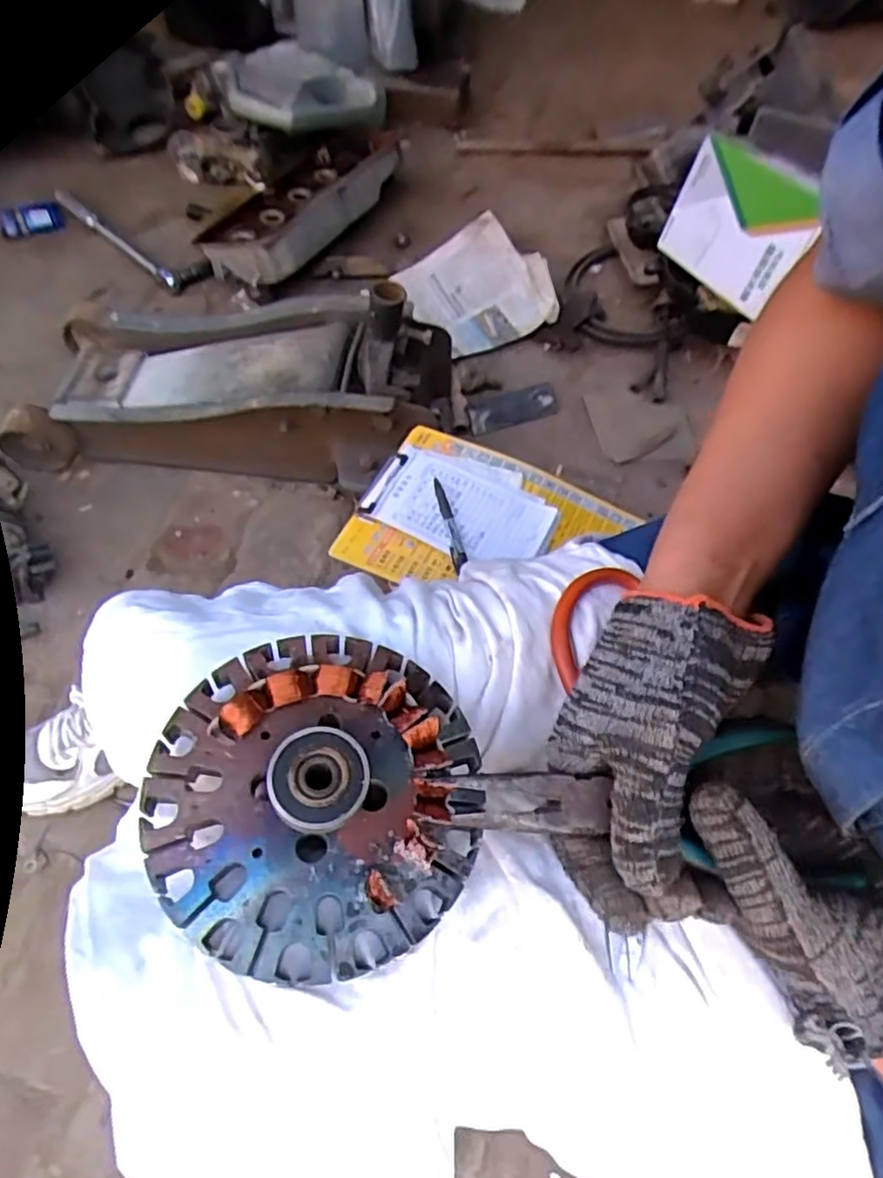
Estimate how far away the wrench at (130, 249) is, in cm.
116.5
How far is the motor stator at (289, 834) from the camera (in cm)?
28.1
